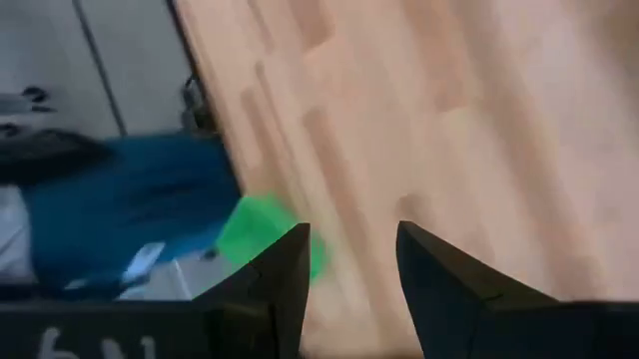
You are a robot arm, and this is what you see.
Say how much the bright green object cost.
I can't tell what the bright green object cost from a photo.
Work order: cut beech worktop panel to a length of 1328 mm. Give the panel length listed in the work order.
The work order lists a panel length of 1328 mm.
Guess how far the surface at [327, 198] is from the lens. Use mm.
461
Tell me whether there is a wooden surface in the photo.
Yes, there is a wooden surface in the photo.
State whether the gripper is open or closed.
It is open.
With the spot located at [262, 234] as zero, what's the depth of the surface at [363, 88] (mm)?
-94
